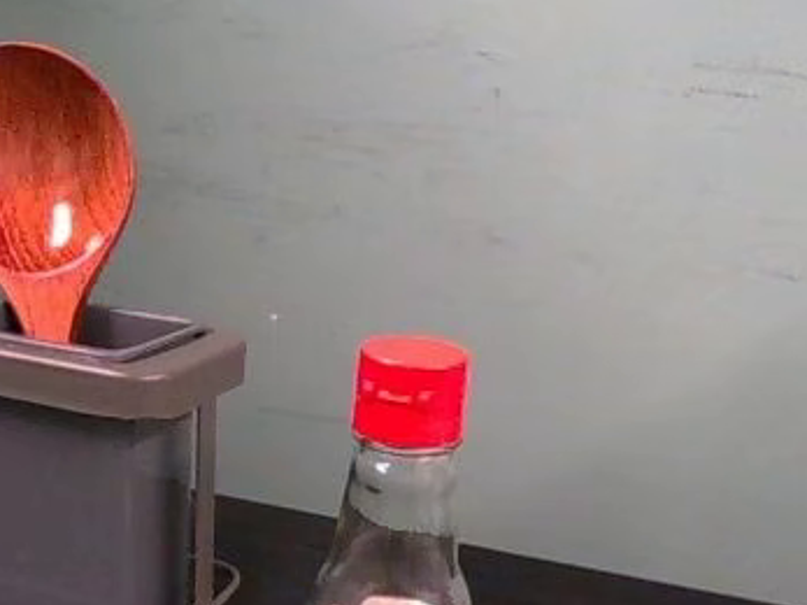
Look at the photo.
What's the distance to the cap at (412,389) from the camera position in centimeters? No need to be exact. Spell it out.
twenty-three centimetres
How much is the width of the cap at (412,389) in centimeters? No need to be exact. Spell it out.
three centimetres
